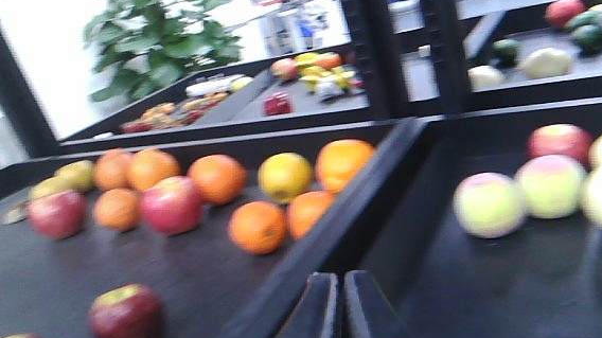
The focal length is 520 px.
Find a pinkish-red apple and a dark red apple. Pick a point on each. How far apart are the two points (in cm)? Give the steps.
Pinkish-red apple: pixel (173, 202), depth ≈ 85.1 cm
Dark red apple: pixel (125, 316), depth ≈ 56.4 cm
Difference in the image plane ≈ 11.5 cm
Depth difference = 85.1 - 56.4 = 28.7 cm
Straight-line distance = sqrt(difference in the image plane^2 + depth difference^2) = sqrt(11.5^2 + 28.7^2) = 30.9 cm
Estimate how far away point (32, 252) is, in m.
0.99
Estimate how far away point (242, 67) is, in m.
1.98
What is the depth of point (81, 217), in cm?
102.0
